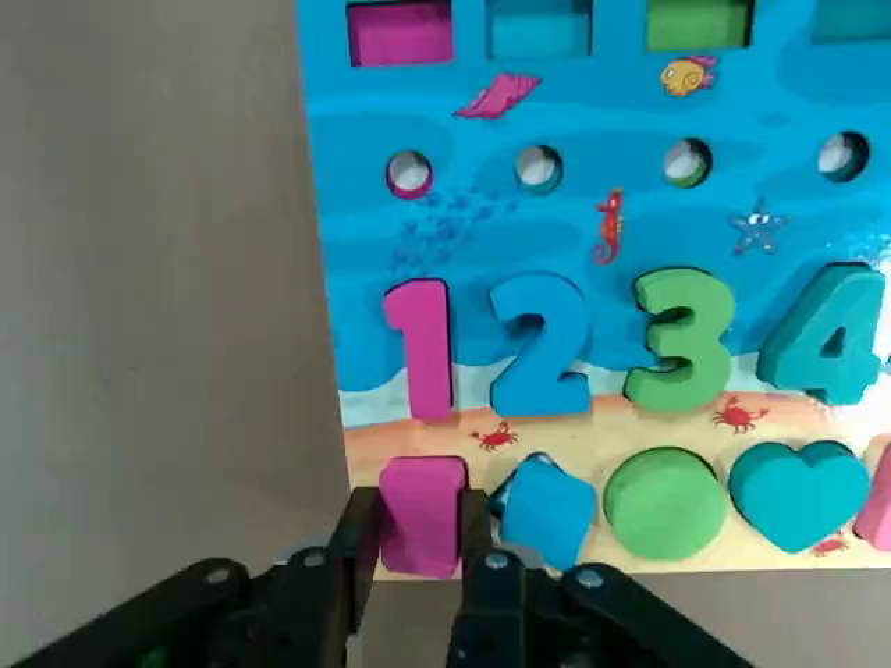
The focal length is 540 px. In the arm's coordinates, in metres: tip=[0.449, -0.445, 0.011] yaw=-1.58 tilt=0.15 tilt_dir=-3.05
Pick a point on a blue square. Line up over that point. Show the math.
Blue square: at (552, 507)
Going straight down, the gripper lands at: (419, 516)
Gap right in the image ≈ 0.039 m
Gap up in the image ≈ -0.001 m
Image right, in the arm's axes = (cos(yaw), sin(yaw)) = (cos(-1.58), sin(-1.58)) = (-0.009, -1.000)
Image up, in the arm's axes = (-sin(yaw), cos(yaw)) = (1.000, -0.009)
Move = gap right · image right + gap up · image up = 0.039 · (-0.009, -1.000) + (-0.001) · (1.000, -0.009) = (-0.001, -0.039) m
New position = tip + move = (0.449, -0.445) + (-0.001, -0.039) = (0.448, -0.484) m
Distance to move = √((-0.001)² + (-0.039)²) = 0.039 m
Already lined up (within 0.02 m)? 0.039 ≥ 0.02, so no
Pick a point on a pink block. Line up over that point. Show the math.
Pink block: at (419, 487)
Going straight down, the gripper lands at: (419, 516)
Gap right in the image ≈ 0.000 m
Gap up in the image ≈ 0.010 m
Image right, in the arm's axes = (cos(yaw), sin(yaw)) = (cos(-1.58), sin(-1.58)) = (-0.009, -1.000)
Image up, in the arm's axes = (-sin(yaw), cos(yaw)) = (1.000, -0.009)
Move = gap right · image right + gap up · image up = 0.000 · (-0.009, -1.000) + 0.010 · (1.000, -0.009) = (0.010, 0.000) m
New position = tip + move = (0.449, -0.445) + (0.010, 0.000) = (0.459, -0.445) m
Distance to move = √(0.010² + 0.000²) = 0.010 m
Already lined up (within 0.02 m)? 0.010 < 0.02, so yes
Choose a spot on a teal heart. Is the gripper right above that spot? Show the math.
Teal heart: at (802, 494)
Going straight down, the gripper lands at: (419, 516)
Gap right in the image ≈ 0.114 m
Gap up in the image ≈ 0.003 m
Image right, in the arm's axes = (cos(yaw), sin(yaw)) = (cos(-1.58), sin(-1.58)) = (-0.009, -1.000)
Image up, in the arm's axes = (-sin(yaw), cos(yaw)) = (1.000, -0.009)
Move = gap right · image right + gap up · image up = 0.114 · (-0.009, -1.000) + 0.003 · (1.000, -0.009) = (0.002, -0.114) m
New position = tip + move = (0.449, -0.445) + (0.002, -0.114) = (0.451, -0.559) m
Distance to move = √(0.002² + (-0.114)²) = 0.114 m
Lined up (within 0.02 m)? 0.114 ≥ 0.02, so no
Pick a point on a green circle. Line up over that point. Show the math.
Green circle: at (663, 497)
Going straight down, the gripper lands at: (419, 516)
Gap right in the image ≈ 0.072 m
Gap up in the image ≈ 0.003 m
Image right, in the arm's axes = (cos(yaw), sin(yaw)) = (cos(-1.58), sin(-1.58)) = (-0.009, -1.000)
Image up, in the arm's axes = (-sin(yaw), cos(yaw)) = (1.000, -0.009)
Move = gap right · image right + gap up · image up = 0.072 · (-0.009, -1.000) + 0.003 · (1.000, -0.009) = (0.002, -0.072) m
New position = tip + move = (0.449, -0.445) + (0.002, -0.072) = (0.451, -0.517) m
Distance to move = √(0.002² + (-0.072)²) = 0.072 m
Already lined up (within 0.02 m)? 0.072 ≥ 0.02, so no
